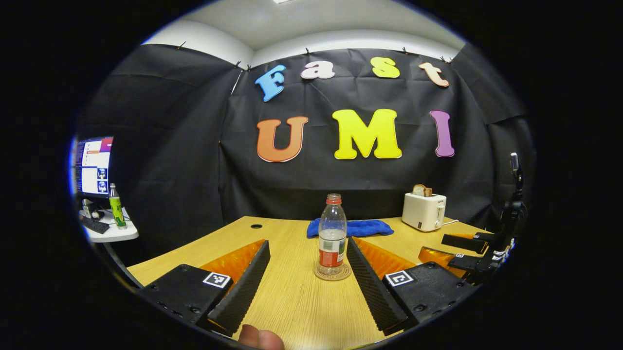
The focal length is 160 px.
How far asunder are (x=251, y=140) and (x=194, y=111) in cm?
41.1

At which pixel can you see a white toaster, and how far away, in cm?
(423, 211), 45.4 cm

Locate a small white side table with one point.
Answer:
(111, 233)

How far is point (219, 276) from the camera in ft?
0.199

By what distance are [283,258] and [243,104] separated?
38.60 inches

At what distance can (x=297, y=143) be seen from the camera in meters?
0.752

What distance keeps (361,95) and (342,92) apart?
0.347ft

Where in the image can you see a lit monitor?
(93, 165)

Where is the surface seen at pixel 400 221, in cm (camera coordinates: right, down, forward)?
(41.2, 22.1, 60.4)

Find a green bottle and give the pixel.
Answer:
[116,206]

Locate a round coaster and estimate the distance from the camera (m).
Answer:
(333, 273), 0.276 m

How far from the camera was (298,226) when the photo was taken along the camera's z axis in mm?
626

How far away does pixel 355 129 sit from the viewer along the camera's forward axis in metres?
0.700

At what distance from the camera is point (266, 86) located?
2.679ft

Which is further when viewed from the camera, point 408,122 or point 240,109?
point 240,109

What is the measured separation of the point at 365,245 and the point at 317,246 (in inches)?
14.03

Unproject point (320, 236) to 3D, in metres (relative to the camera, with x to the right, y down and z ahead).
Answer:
(0.021, 0.127, 0.282)

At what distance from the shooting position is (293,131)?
761 mm

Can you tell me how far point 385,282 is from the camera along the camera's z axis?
6.1cm

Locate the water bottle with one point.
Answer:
[333, 236]

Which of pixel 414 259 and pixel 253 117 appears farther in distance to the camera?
pixel 253 117

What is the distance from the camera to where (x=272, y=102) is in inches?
31.47

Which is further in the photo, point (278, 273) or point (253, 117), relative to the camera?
point (253, 117)
